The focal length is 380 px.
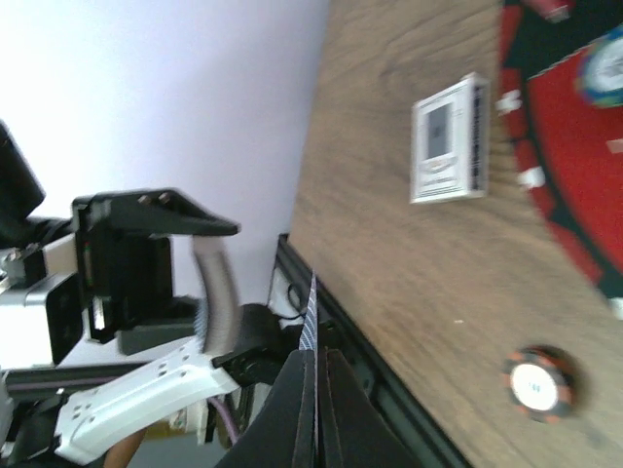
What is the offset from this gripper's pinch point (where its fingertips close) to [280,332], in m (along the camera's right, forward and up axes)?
(-0.035, 0.346, -0.080)

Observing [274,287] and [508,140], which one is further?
[274,287]

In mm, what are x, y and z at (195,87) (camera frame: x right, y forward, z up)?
(-184, 606, 235)

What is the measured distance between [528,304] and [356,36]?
15.48 inches

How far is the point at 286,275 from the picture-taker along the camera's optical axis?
0.692 meters

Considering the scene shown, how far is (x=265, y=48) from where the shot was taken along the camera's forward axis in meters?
0.620

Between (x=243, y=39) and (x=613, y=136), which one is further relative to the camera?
(x=243, y=39)

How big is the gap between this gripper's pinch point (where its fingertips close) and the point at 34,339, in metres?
0.169

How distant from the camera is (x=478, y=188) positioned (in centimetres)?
28.1

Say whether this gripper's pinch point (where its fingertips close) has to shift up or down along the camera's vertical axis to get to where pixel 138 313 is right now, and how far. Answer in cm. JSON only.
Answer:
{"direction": "down", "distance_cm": 2.3}

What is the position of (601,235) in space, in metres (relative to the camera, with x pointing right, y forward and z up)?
(0.161, 0.208, -0.001)

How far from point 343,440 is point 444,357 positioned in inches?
11.43

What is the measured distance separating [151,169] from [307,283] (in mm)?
320

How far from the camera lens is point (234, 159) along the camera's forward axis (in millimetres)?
670

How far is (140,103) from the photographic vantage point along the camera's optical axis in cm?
58.9

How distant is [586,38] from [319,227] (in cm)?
39.0

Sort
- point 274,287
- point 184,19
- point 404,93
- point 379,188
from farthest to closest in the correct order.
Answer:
point 274,287
point 184,19
point 379,188
point 404,93

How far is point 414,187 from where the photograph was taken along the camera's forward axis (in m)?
0.366

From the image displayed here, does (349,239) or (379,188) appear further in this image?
(349,239)

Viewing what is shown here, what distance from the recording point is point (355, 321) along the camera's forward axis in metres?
0.457

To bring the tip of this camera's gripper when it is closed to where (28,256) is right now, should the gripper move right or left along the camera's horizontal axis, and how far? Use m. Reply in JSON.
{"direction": "left", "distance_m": 0.152}

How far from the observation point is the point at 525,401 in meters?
0.233

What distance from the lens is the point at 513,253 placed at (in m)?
0.261

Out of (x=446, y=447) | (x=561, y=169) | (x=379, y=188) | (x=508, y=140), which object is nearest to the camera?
(x=561, y=169)

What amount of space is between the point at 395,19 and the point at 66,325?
0.415 m

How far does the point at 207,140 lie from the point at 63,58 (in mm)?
227

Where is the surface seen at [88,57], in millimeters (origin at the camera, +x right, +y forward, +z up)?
(-321, 545, 256)
